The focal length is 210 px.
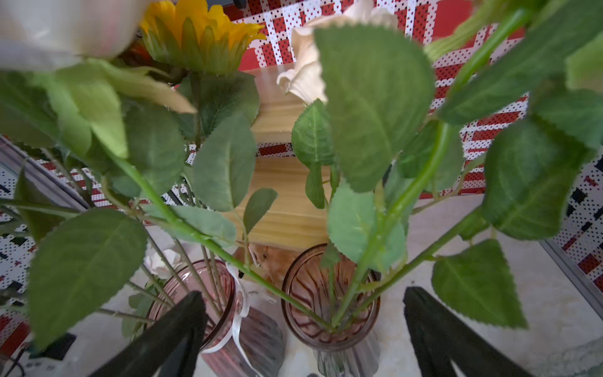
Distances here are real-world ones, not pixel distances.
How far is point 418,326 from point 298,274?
0.17m

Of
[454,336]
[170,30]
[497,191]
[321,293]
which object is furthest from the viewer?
[321,293]

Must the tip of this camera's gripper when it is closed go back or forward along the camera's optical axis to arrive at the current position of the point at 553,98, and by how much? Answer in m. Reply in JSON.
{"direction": "back", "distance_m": 0.021}

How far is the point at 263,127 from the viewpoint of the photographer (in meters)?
0.19

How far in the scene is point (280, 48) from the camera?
369 mm

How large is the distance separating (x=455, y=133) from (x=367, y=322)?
0.17 metres

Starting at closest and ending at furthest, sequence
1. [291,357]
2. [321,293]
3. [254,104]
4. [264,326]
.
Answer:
[254,104], [321,293], [264,326], [291,357]

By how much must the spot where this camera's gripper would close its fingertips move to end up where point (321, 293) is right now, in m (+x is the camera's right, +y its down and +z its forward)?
(0.020, 0.067, 0.151)

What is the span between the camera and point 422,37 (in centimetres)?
34.8

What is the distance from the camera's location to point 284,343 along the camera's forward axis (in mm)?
372

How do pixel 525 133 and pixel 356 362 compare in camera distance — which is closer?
pixel 525 133

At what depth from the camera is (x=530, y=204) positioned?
3.40 inches

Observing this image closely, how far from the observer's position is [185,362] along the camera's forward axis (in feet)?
0.28

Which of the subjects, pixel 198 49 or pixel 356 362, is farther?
pixel 356 362

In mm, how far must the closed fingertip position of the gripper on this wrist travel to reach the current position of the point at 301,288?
151

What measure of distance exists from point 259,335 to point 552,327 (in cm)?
43.5

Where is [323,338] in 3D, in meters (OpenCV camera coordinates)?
(0.018, 0.128, 0.189)

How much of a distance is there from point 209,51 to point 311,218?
24.2 cm

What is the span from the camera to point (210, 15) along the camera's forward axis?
135 mm

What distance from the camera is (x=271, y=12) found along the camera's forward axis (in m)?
0.34

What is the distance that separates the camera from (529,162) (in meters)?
0.08

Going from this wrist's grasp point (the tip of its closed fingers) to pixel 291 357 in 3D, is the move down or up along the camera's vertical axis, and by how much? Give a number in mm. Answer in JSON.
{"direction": "down", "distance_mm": 221}

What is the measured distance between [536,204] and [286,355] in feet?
1.31

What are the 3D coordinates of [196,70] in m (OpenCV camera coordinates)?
(-0.071, -0.072, 0.140)

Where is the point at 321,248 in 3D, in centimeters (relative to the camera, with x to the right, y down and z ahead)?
(2.1, 6.8, 24.4)

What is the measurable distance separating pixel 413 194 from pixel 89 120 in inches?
5.37
